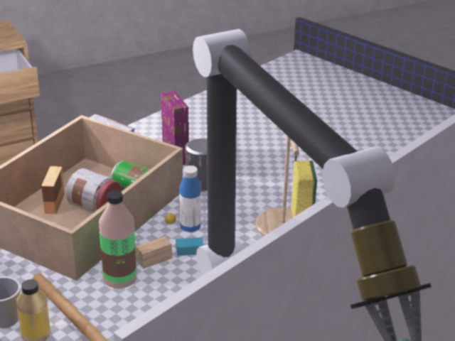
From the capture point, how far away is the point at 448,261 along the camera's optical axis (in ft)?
7.058

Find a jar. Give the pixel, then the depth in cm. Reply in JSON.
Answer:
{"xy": [89, 190], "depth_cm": 192.9}

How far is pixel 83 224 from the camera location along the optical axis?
174.1 centimetres

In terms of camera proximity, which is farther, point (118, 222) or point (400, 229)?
point (400, 229)

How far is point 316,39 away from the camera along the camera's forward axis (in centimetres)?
272.2

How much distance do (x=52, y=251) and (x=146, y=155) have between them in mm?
394

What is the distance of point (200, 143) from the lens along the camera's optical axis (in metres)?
2.048

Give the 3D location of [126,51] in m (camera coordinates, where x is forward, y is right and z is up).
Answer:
(4.720, -0.554, 0.651)

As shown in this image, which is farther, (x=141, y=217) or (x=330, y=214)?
(x=141, y=217)

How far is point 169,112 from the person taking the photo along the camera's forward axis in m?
2.117

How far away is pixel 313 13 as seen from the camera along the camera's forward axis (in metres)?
5.196

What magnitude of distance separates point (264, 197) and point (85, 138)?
1.555 feet

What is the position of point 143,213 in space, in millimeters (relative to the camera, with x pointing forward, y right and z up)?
(1939, -188, -97)

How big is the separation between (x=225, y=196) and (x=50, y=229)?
0.396 metres

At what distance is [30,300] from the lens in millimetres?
1574

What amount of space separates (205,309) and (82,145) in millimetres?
871

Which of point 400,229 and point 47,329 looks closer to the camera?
point 47,329

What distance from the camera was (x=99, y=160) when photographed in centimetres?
216.4
